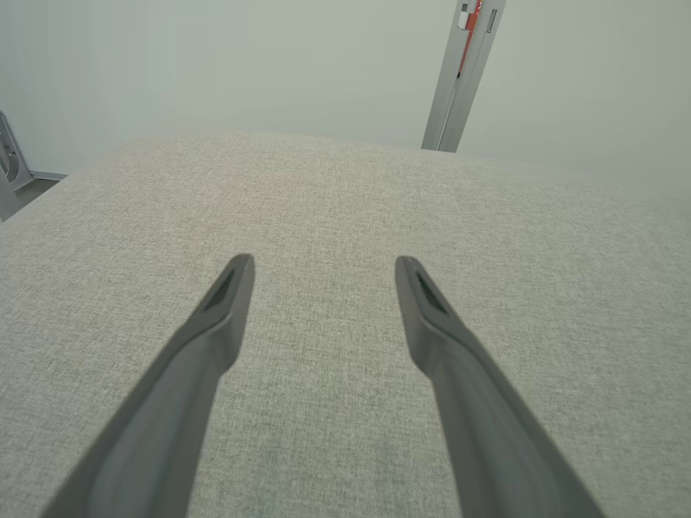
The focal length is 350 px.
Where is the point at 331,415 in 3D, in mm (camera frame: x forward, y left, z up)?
(166, 7, -74)

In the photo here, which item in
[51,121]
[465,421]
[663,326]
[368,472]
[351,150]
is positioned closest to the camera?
[465,421]

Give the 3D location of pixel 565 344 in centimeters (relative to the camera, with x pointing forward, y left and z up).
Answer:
(21.0, -12.5, -4.9)

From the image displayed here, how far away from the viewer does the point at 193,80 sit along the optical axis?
67.0cm

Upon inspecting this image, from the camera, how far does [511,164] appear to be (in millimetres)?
407

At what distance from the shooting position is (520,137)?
705 mm

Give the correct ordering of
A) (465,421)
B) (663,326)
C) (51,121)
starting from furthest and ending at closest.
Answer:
(51,121), (663,326), (465,421)

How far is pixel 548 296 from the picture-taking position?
9.34 inches

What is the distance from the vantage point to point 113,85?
0.682 m

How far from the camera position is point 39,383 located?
158 mm

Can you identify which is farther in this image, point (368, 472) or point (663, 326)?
point (663, 326)

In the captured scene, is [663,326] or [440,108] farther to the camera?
[440,108]

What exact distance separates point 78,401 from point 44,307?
7.3 cm

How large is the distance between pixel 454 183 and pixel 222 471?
302 mm

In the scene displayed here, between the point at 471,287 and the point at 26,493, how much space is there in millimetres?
250

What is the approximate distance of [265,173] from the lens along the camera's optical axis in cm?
32.3

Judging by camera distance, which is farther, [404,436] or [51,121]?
[51,121]

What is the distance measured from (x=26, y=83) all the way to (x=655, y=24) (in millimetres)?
1221

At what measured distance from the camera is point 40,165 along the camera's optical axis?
81.4cm

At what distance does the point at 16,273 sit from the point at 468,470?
28.1 cm

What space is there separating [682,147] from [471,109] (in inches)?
16.35

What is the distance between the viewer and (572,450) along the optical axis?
169 millimetres

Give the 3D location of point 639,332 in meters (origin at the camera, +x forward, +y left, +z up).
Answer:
(0.223, -0.178, -0.044)
